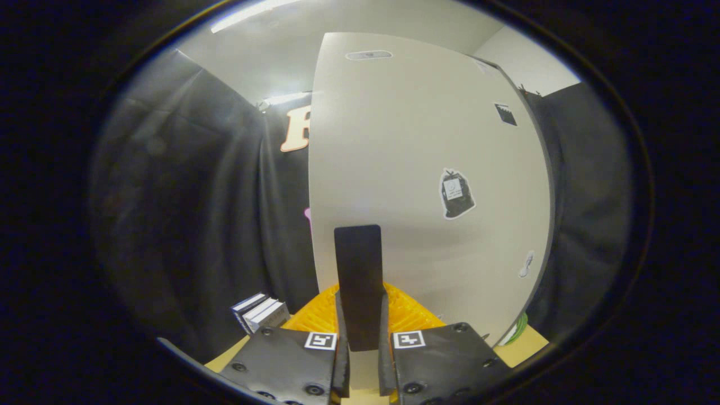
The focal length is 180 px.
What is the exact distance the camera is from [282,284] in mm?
770

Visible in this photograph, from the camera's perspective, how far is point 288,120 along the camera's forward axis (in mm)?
949

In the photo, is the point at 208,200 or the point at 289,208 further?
the point at 289,208

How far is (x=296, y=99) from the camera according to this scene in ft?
3.275

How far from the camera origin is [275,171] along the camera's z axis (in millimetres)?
853

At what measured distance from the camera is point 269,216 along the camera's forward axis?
810 millimetres

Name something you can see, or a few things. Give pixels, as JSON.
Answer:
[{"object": "shoe cabinet door", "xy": [416, 169]}]

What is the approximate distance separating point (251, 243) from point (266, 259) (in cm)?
11.7

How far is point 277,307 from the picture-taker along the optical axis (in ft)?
1.202

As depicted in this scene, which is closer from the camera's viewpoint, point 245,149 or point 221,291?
point 221,291

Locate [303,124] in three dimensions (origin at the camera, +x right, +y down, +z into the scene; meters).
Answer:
(-0.367, -0.589, 0.950)

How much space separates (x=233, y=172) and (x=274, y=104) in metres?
0.646

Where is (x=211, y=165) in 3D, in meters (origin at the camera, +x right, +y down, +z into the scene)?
(-0.637, -0.210, 0.545)

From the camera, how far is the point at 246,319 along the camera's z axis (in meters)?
0.274

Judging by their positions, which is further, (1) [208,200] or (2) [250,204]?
(2) [250,204]

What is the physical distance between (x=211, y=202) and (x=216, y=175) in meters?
0.135

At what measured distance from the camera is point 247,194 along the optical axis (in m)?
0.748

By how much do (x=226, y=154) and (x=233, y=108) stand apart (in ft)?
0.981
